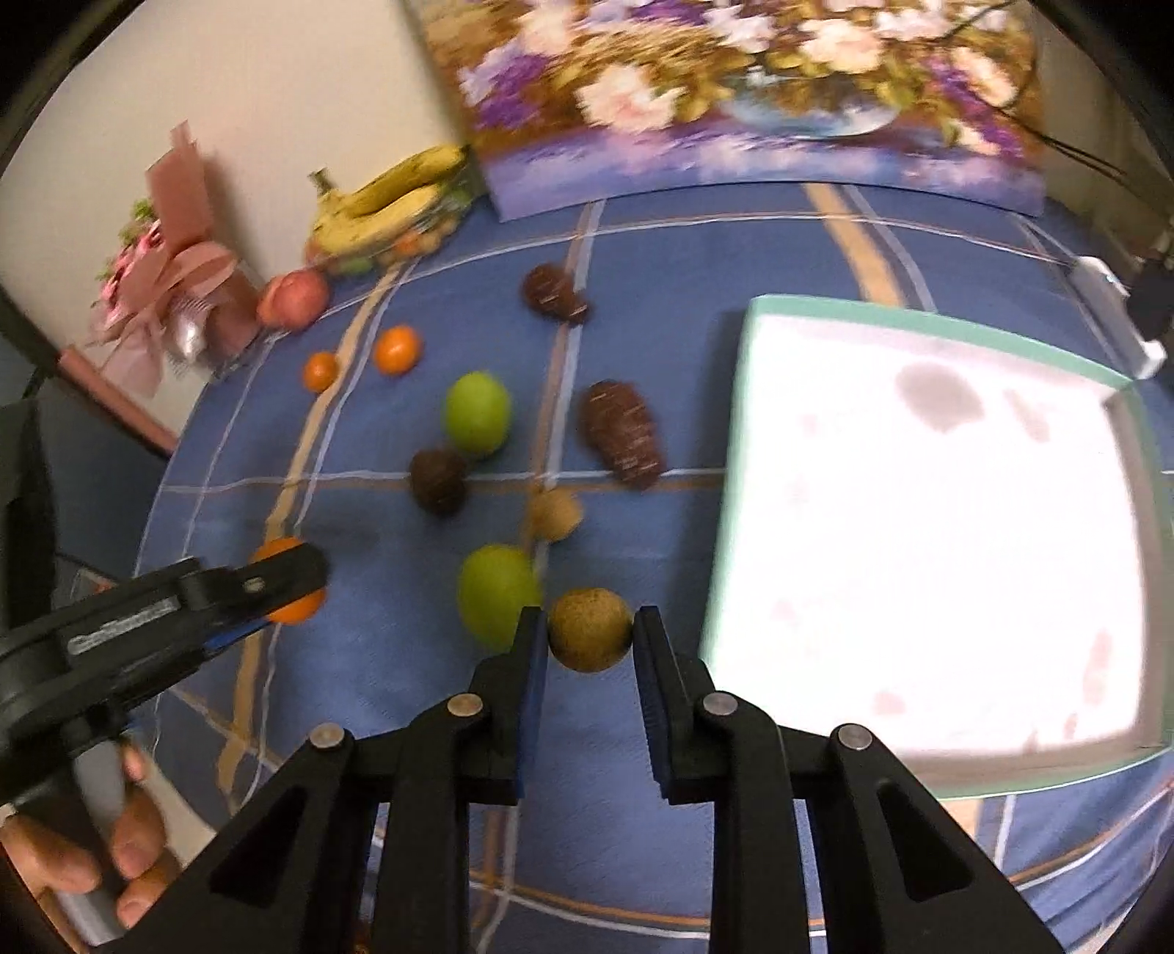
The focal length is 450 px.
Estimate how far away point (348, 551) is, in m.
0.261
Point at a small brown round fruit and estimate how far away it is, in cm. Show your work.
Pixel: (588, 621)
Edges: (590, 588), (590, 672)
Apparent size = 672 - 588 = 84 px
Actual size ≈ 2.3 cm
Distance from the camera = focal length · actual size / apparent size = 450 · 2.3 / 84 = 12.3 cm
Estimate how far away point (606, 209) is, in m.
0.339
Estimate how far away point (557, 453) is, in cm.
24.3
